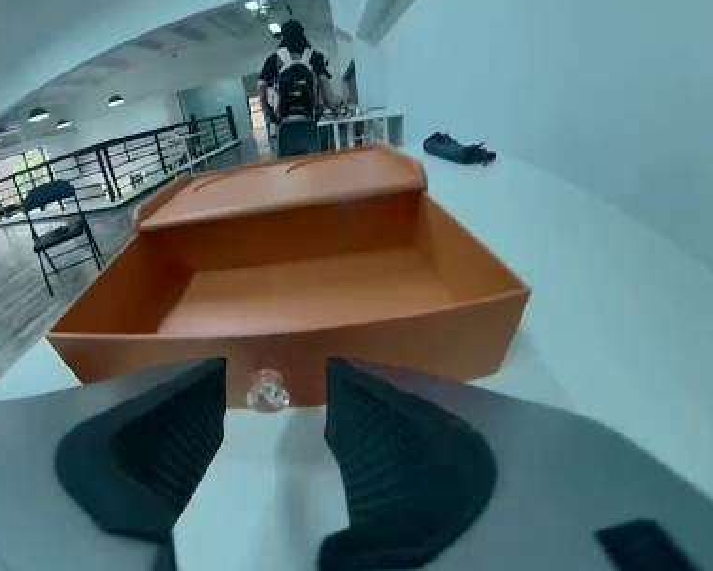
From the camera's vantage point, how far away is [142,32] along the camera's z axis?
5.688 ft

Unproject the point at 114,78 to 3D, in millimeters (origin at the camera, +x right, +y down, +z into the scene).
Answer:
(-3645, -3165, 2633)

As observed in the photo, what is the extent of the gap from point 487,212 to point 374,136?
72.85 inches

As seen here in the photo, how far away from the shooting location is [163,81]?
118.03 inches

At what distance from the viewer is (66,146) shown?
2.982 metres

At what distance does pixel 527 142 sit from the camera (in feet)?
2.142

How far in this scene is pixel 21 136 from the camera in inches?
97.24

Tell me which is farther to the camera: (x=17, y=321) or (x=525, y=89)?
(x=17, y=321)

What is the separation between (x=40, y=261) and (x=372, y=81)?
128.23 inches

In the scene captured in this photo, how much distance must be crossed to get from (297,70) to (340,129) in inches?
20.79

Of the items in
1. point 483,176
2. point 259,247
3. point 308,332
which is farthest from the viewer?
point 483,176

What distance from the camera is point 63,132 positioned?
283.5 cm

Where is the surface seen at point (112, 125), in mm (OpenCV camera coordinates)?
(-3913, -2537, 3070)

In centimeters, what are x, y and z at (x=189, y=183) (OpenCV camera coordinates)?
(-20.3, -12.2, 29.6)

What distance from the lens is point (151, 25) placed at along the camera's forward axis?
5.610 feet

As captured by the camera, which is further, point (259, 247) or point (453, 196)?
point (453, 196)

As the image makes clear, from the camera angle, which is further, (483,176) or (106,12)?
(106,12)

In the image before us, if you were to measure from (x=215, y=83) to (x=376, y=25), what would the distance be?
3141 mm

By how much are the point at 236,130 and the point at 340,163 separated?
15.290 feet

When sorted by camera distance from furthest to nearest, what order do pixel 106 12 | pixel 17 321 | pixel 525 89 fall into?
pixel 106 12 → pixel 17 321 → pixel 525 89

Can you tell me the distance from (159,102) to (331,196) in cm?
489.8

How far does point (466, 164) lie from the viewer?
19.42 inches

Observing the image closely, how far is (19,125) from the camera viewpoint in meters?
2.361
